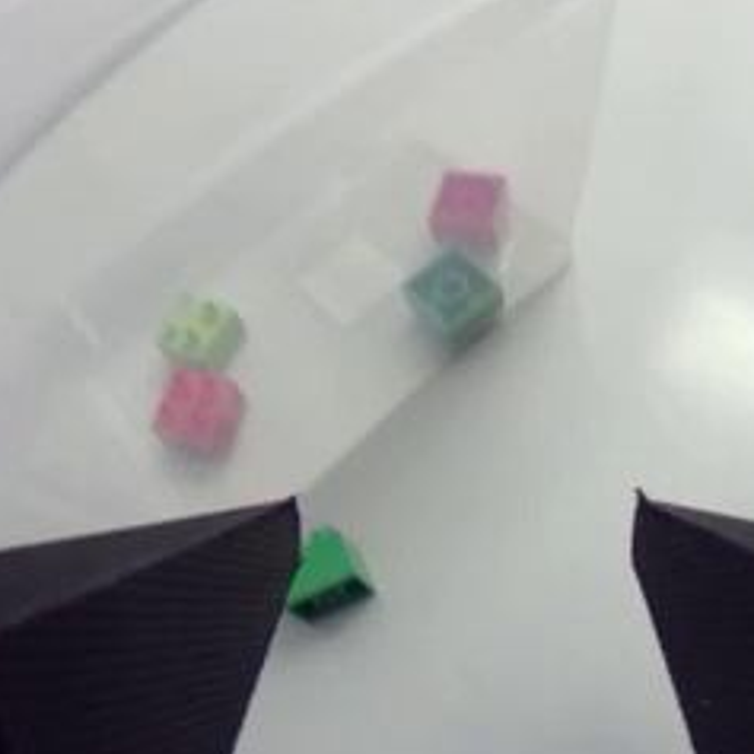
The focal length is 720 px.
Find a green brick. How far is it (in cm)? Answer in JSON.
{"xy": [453, 291], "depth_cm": 27.4}
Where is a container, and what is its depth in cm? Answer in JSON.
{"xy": [192, 128], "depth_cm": 30.8}
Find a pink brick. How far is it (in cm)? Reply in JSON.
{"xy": [198, 411], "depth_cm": 20.7}
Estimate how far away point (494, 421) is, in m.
0.300
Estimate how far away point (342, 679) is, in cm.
24.8
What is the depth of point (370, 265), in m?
0.224
